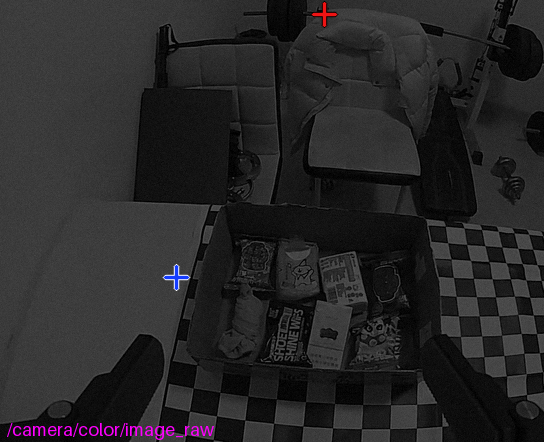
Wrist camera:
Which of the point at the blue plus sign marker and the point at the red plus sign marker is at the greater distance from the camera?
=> The more distant is the point at the red plus sign marker.
